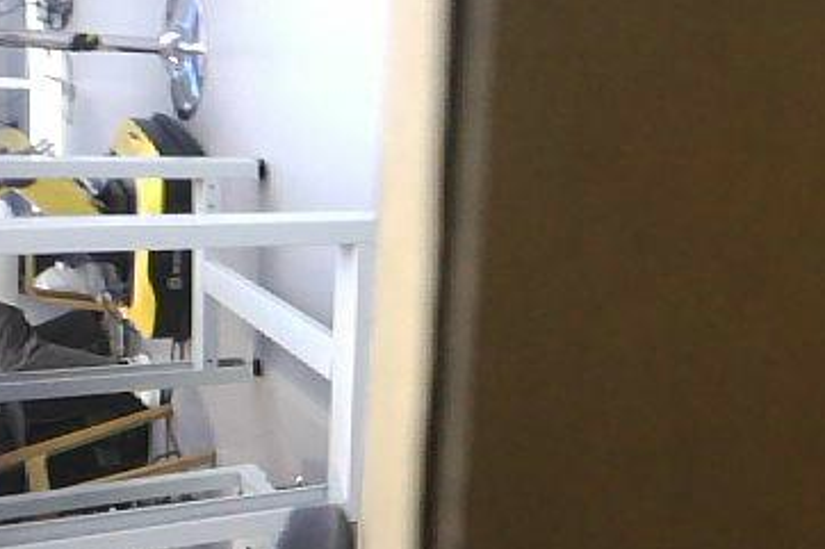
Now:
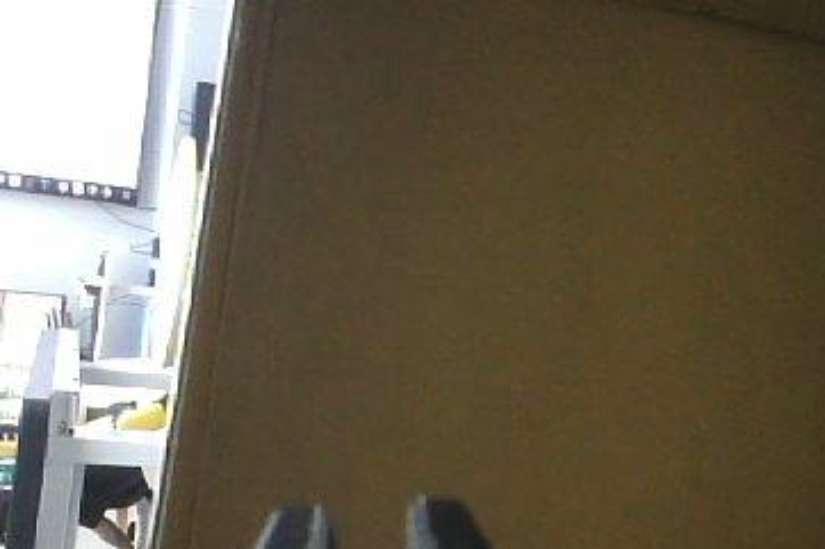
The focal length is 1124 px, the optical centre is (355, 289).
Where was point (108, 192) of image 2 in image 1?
out of view
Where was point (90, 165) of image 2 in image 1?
out of view
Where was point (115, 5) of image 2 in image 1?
out of view
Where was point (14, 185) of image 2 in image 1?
out of view
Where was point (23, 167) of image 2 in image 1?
out of view
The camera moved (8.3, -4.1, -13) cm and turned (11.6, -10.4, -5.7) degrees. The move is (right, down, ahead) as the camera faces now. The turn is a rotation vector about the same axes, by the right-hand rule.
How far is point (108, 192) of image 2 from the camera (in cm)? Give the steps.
Same point in image 1: out of view, so can't triangulate
Depth by eye ≈ 428.0 cm
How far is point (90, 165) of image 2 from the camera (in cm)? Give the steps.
Same point in image 1: out of view, so can't triangulate
Depth by eye ≈ 425.3 cm
